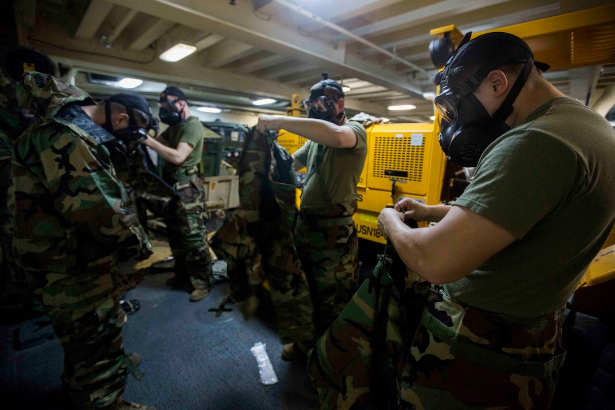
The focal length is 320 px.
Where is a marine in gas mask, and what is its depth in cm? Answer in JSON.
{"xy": [325, 201], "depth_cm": 191.4}
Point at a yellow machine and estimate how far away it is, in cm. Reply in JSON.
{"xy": [390, 169], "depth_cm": 254.6}
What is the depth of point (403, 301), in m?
1.18
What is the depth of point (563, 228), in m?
0.84
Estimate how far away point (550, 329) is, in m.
0.95
